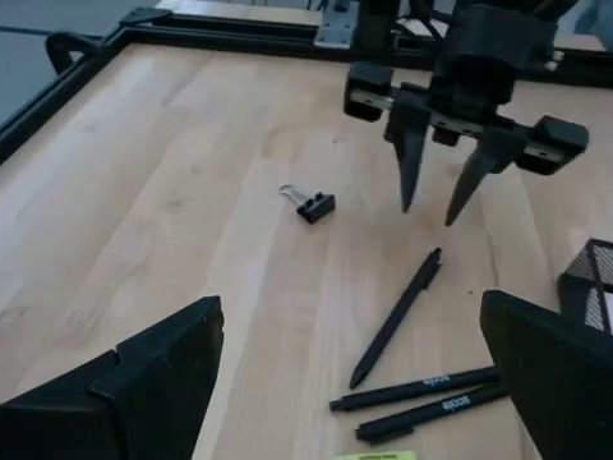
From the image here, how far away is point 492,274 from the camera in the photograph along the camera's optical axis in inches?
13.35

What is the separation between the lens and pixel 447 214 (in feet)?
0.99

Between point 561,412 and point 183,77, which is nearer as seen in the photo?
point 561,412

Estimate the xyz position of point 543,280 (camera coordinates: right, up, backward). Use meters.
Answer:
(0.195, -0.042, -0.335)

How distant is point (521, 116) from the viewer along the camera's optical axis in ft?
1.64

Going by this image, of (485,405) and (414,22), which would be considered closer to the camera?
(485,405)

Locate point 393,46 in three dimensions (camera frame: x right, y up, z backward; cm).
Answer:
(12.3, 25.7, -57.9)

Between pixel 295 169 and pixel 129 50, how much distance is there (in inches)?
14.07

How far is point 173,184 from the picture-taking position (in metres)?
0.41

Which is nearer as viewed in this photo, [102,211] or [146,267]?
[146,267]

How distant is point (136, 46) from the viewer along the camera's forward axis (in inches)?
23.92

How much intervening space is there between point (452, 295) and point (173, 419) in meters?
0.28

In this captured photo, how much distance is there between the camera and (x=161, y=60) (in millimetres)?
579

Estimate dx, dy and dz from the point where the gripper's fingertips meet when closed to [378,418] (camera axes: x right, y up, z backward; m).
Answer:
(0.034, -0.099, -0.150)

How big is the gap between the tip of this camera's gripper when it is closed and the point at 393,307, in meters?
0.22

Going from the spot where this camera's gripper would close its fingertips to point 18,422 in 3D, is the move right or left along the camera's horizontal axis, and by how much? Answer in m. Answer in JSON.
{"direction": "left", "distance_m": 0.042}

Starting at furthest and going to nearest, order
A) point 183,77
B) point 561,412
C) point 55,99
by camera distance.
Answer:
1. point 183,77
2. point 55,99
3. point 561,412

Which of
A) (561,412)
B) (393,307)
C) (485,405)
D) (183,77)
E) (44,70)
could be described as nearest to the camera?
(561,412)

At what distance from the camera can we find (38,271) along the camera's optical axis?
1.093 feet

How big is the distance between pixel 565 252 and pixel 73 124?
20.66 inches

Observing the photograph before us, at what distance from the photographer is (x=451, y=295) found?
1.062 ft

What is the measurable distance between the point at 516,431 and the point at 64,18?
343.8cm

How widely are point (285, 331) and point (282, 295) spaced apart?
1.22 inches

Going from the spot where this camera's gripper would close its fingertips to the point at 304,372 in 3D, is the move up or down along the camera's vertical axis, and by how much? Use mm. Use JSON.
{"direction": "down", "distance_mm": 76}

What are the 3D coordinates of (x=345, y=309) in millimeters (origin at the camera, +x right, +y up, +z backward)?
(30, -61, -314)

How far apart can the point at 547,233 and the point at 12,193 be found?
0.50 metres

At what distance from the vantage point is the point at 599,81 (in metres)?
0.55
